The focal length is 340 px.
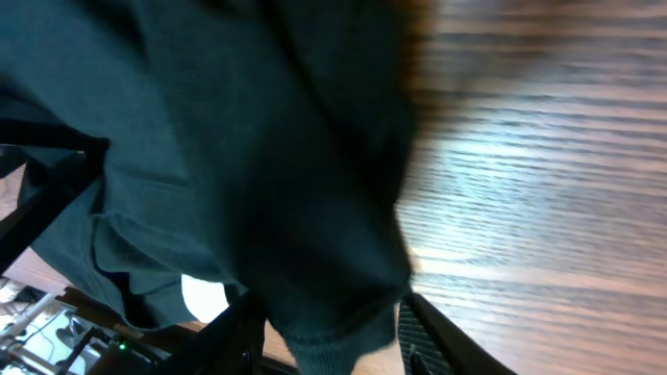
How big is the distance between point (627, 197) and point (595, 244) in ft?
0.07

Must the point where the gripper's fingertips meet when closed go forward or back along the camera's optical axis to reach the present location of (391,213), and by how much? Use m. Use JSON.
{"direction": "forward", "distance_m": 0.046}

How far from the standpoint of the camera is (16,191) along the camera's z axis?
0.918 ft

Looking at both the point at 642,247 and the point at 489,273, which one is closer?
the point at 642,247

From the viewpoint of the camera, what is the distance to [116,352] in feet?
1.18

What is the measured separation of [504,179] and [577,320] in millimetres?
82

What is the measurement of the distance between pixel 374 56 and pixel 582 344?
0.16m

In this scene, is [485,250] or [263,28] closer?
[263,28]

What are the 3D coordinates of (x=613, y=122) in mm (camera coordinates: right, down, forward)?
(77, -17, 91)

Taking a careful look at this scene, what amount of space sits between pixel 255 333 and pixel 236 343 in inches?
0.73

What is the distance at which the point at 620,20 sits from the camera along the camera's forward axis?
0.253ft

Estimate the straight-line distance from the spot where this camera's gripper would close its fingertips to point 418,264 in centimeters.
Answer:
7.5

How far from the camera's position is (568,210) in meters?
0.11

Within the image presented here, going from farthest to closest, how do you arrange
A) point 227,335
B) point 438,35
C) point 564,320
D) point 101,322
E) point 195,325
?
point 101,322, point 195,325, point 564,320, point 438,35, point 227,335

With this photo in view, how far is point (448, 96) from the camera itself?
0.10 m

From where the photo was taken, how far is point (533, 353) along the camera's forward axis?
17.0 centimetres

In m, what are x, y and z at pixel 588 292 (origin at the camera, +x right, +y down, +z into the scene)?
(0.101, 0.042, 0.131)

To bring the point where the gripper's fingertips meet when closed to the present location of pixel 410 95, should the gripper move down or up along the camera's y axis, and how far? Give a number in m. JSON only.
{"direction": "up", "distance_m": 0.064}

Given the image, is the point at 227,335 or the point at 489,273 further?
the point at 489,273

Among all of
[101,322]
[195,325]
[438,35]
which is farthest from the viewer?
[101,322]

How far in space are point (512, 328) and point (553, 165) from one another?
0.10m

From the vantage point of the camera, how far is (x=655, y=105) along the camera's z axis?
8.5 cm

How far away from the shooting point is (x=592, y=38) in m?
0.08

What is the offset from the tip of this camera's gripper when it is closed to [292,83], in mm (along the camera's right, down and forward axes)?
(-12, -67, 11)

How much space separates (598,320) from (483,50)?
0.412 feet

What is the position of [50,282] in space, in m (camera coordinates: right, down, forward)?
(-0.373, 0.129, 0.445)

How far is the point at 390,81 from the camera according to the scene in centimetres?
10.5
